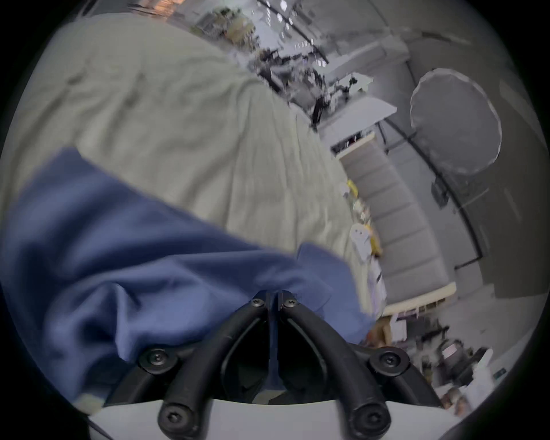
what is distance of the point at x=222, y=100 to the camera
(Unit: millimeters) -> I'd say 260 mm.
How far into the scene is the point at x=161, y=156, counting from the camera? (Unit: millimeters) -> Around 127 mm.
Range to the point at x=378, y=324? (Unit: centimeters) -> It's 146.5 cm away.
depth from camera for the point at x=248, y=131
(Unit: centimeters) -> It's 28.1 cm away.
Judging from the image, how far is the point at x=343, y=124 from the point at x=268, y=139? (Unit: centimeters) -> That's roughly 318.0 cm.
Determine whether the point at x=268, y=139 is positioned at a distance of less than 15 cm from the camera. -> no
